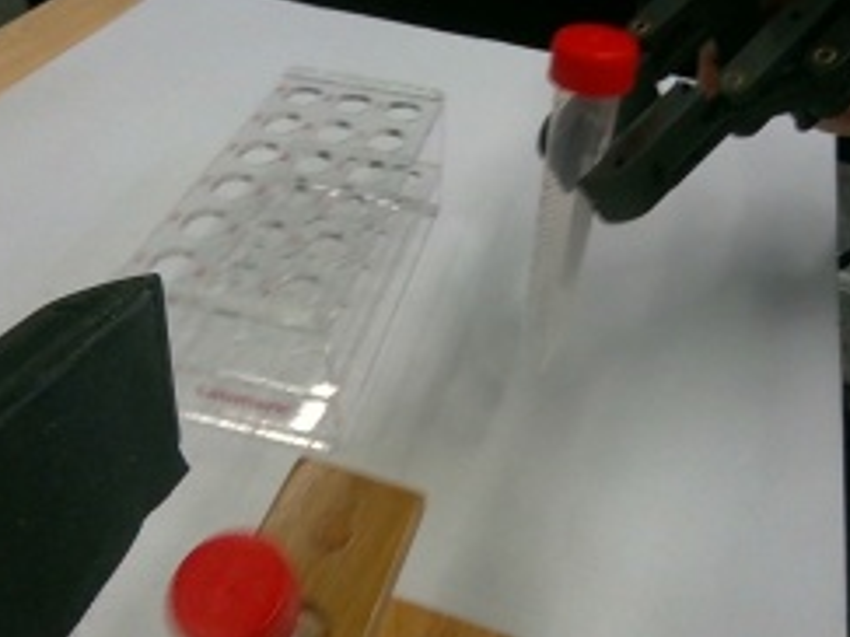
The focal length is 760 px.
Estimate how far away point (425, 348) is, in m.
0.338
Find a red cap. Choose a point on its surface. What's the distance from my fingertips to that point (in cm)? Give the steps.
Where the fingertips would meet: pixel (537, 328), depth: about 11.4 cm
Red cap: pixel (232, 596), depth: about 12.4 cm
Forward = object depth - fingertip depth = 12.4 - 11.4 = 1.0 cm
Right of the fingertips: about -4.9 cm
Down from the fingertips: about 4.5 cm
Distance = sqrt(forward^2 + right^2 + down^2) = sqrt(1.0^2 + (-4.9)^2 + 4.5^2) = 6.7 cm
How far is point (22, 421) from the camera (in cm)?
6.1
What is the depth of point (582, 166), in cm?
20.2
